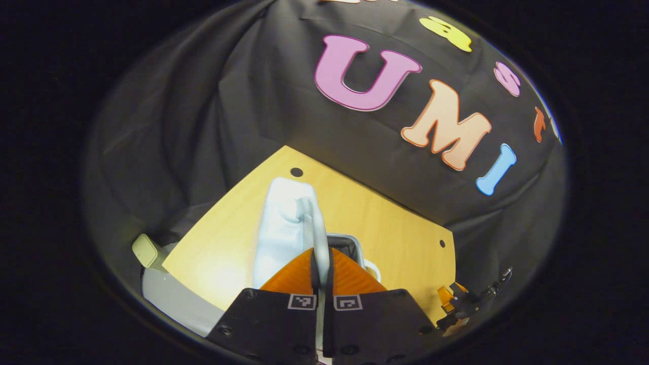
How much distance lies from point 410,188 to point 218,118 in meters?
0.982

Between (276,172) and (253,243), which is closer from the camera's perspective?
(253,243)

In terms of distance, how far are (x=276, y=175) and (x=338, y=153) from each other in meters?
0.273

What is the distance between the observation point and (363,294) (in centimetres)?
6.7

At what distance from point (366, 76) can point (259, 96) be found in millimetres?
458

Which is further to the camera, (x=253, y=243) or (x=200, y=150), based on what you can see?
(x=200, y=150)

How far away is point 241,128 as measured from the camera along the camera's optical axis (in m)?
0.707

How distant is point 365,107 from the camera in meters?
0.460

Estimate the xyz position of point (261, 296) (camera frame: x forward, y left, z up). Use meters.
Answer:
(0.061, 0.033, -0.067)

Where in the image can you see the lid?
(284, 223)

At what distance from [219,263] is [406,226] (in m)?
0.727

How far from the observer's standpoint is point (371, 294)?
66 millimetres

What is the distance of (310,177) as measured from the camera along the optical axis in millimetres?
663

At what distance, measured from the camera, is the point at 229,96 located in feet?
1.788

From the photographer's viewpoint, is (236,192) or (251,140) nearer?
(236,192)

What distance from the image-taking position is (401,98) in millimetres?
381

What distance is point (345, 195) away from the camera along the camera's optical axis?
0.653 m

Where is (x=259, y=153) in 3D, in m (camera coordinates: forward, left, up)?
(0.854, 0.367, 0.203)
